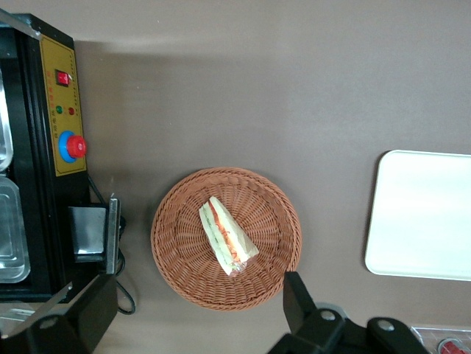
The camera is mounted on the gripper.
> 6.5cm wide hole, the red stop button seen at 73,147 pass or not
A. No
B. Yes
B
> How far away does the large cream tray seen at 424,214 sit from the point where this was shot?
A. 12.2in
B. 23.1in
B
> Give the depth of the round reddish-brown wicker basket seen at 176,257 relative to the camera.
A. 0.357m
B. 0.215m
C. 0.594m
C
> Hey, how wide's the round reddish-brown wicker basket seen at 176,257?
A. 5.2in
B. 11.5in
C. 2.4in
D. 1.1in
B
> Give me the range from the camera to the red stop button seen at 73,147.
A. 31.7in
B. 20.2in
B
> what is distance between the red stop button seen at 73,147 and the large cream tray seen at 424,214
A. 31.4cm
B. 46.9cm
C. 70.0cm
C
